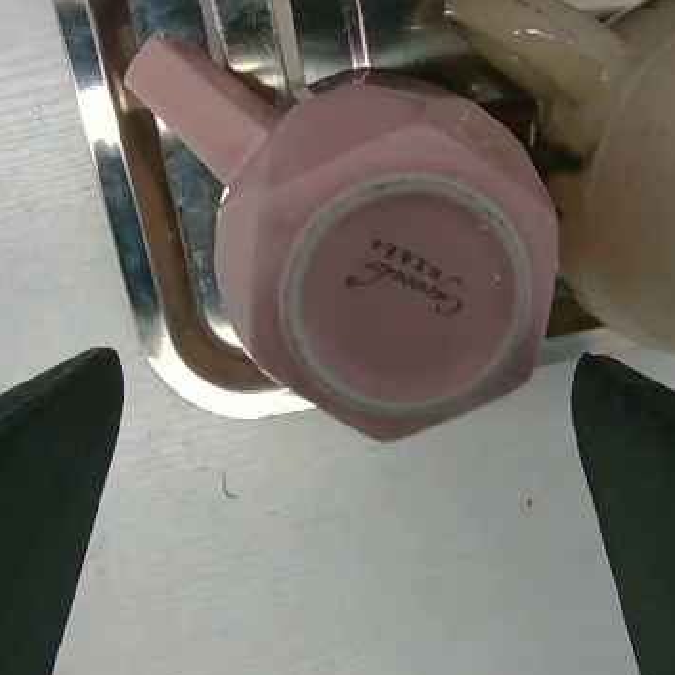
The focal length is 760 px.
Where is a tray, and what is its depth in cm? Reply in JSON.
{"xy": [368, 10], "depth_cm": 23.4}
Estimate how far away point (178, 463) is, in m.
0.266
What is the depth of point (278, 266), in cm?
13.7
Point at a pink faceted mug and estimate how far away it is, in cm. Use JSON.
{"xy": [389, 217], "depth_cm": 13.6}
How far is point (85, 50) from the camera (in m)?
0.227
